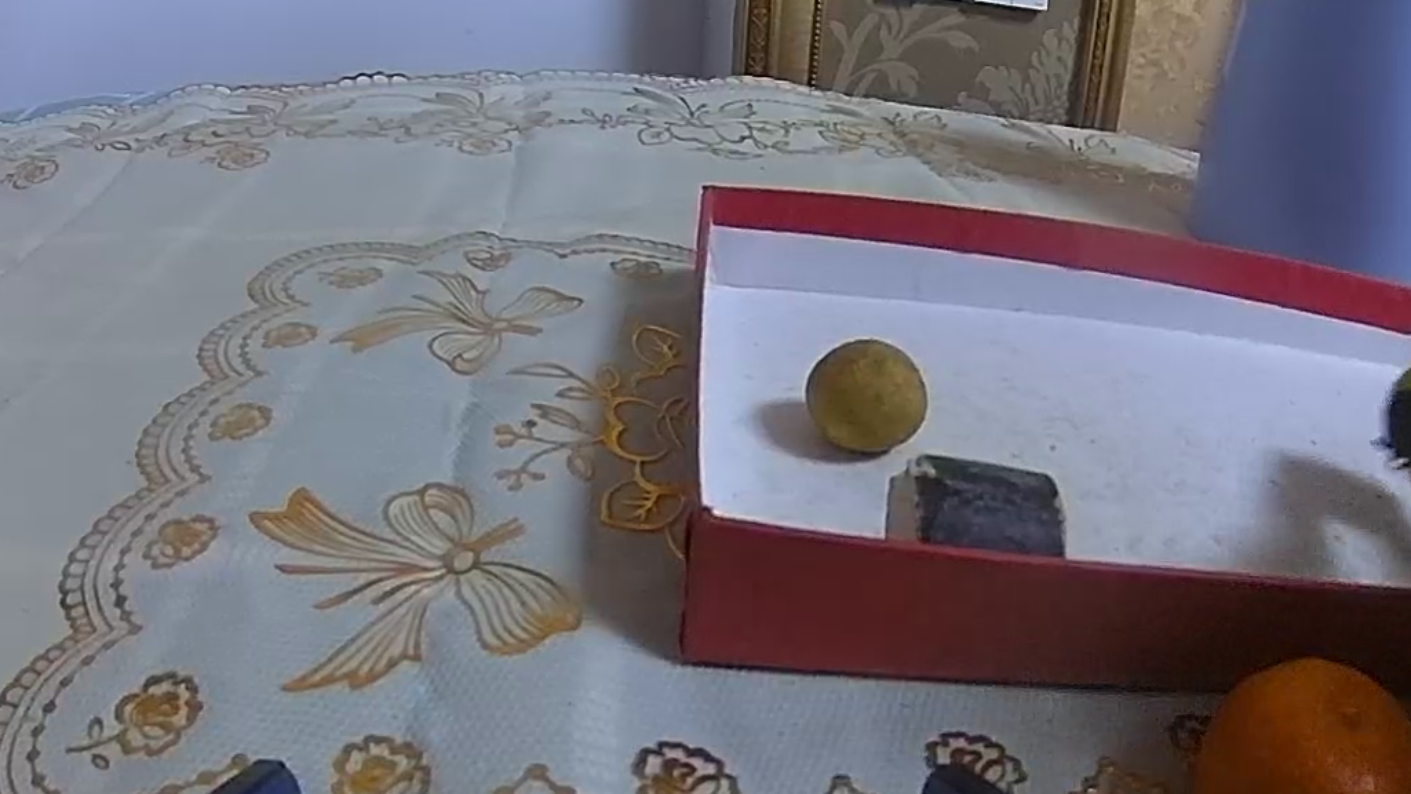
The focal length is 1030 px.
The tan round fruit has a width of 1.1 inches.
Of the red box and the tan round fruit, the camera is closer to the red box.
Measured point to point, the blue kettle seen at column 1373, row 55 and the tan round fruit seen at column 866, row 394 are 12.8 inches apart.
